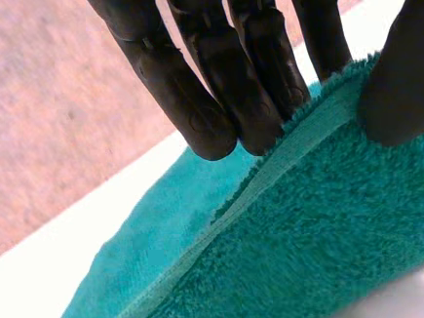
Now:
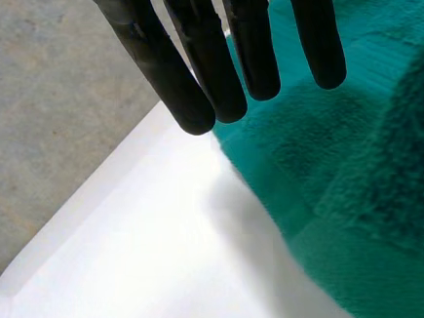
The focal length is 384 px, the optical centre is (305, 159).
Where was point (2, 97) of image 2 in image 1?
out of view
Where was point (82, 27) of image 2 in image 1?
[32, 111]
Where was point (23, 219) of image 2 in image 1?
out of view
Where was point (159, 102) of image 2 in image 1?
[96, 191]
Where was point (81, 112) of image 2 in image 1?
[10, 191]
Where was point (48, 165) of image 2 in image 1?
out of view
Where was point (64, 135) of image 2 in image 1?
out of view
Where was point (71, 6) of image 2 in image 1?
[26, 90]
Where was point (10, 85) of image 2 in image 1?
out of view
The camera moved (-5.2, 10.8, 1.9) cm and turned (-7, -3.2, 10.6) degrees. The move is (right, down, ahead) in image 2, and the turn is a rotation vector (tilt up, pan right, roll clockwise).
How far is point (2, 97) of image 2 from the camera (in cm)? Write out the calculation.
Match in image 1: out of view, so can't triangulate
Estimated depth ≈ 45.4 cm
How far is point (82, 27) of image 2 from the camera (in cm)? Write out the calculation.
Match in image 1: (32, 111)
Lens distortion: small
With the camera's turn undone = (32, 111) rotated by (7, 3.2, -10.6) degrees = (51, 114)
Disparity in y = 114 − 27 = 87 px
Pixels from centre = 114 − 159 = -45 px
Depth = (focal length × move down − pixels from centre × move ahead) ÷ disparity = (384 × 10.8 − (-45) × 1.9) ÷ 87 = (4147.2 − (-85.5)) ÷ 87 = 4232.7 ÷ 87 = 48.7 cm
